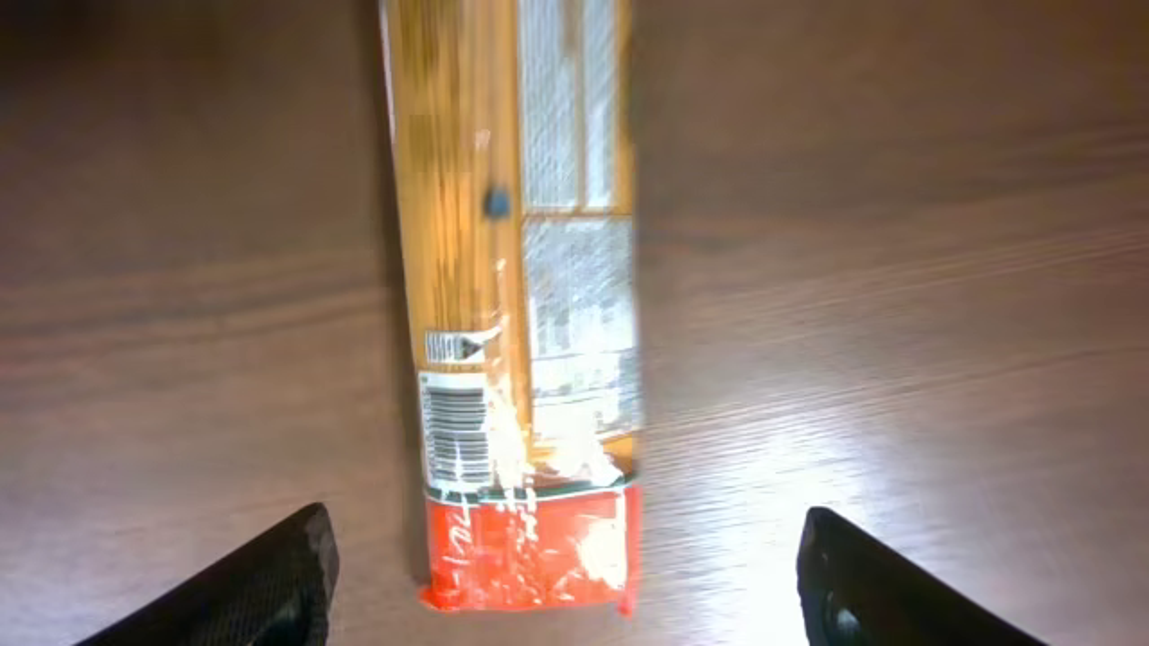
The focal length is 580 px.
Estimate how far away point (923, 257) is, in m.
0.24
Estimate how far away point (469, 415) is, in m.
0.20
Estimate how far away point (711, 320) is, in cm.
24.1
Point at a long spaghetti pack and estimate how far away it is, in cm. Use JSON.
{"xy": [512, 151], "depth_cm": 19.1}
